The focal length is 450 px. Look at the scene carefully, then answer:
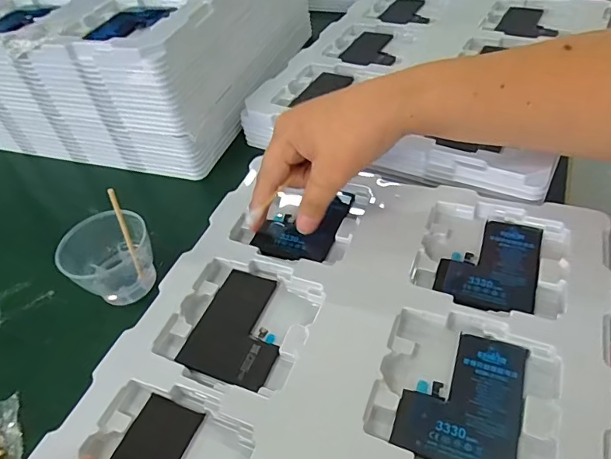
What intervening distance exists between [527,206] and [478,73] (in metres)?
0.105

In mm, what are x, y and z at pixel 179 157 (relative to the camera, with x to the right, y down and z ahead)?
(-119, -68, 426)

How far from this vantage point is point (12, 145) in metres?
0.509

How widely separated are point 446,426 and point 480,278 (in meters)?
0.102

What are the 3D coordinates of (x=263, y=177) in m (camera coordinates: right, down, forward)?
(-0.030, -0.037, 0.320)

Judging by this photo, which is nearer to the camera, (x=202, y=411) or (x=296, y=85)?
(x=202, y=411)

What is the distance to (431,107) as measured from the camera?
28.3 cm

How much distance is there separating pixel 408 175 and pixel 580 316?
0.554 ft

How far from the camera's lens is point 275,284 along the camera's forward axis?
322 mm

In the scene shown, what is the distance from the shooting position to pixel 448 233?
1.089ft

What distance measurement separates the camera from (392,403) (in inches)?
9.86

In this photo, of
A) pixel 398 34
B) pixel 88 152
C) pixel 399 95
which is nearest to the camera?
pixel 399 95

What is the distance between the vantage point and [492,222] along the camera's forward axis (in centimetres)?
33.2

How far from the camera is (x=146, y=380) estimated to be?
0.894 feet

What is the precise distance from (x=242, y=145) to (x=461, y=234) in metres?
0.244

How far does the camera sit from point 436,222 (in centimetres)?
33.8

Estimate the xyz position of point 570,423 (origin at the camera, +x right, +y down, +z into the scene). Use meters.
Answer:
(0.131, 0.096, 0.224)

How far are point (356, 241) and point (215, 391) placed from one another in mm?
140

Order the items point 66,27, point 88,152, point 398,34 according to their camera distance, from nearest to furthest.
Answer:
point 66,27, point 88,152, point 398,34

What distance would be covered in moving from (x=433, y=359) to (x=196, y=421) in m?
0.143

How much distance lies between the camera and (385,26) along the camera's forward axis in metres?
0.527

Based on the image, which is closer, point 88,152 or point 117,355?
point 117,355

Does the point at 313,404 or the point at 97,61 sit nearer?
the point at 313,404
